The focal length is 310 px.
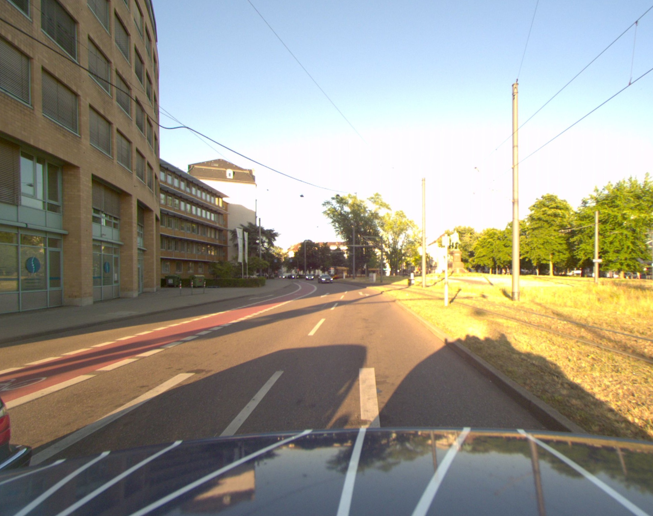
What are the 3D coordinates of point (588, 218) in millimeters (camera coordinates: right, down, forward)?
(41808, -6385, 44385)

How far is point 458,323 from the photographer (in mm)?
8821

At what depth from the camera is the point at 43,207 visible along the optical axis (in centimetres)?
1566

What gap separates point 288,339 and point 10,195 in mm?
13491

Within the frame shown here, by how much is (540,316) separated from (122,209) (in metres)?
24.6

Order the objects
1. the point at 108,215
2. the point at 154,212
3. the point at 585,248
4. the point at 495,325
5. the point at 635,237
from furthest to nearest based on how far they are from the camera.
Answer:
the point at 585,248 > the point at 635,237 > the point at 154,212 > the point at 108,215 > the point at 495,325

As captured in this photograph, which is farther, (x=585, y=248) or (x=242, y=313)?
(x=585, y=248)

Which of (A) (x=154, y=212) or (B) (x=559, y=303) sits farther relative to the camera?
(A) (x=154, y=212)

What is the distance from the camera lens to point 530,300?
15093 millimetres

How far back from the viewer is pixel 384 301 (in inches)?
700

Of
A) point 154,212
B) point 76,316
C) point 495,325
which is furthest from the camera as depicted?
point 154,212

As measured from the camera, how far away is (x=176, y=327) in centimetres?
1129

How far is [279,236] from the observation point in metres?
66.3

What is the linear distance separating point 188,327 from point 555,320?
41.2 ft

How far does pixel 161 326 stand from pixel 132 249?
1263cm

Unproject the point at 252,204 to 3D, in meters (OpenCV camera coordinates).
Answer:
(-14.65, -10.90, 66.83)

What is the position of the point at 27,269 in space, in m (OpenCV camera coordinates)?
(-12.33, 0.54, 14.61)

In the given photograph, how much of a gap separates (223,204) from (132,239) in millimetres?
41038

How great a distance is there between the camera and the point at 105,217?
2087cm

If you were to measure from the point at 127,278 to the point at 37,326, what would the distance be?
35.4 ft

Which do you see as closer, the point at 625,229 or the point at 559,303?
the point at 559,303

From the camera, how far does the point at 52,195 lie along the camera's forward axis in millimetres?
16912

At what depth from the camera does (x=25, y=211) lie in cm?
1464
